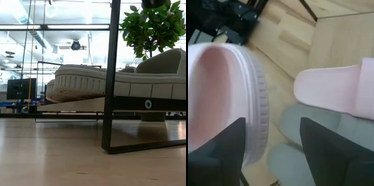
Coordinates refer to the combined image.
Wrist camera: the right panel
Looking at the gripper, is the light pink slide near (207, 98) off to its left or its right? To reach the light pink slide near (207, 98), the hand has to go left.
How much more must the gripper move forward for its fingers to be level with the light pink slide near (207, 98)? Depth-wise, along the approach, the light pink slide near (207, 98) lies in front of the fingers by 0.047 m.
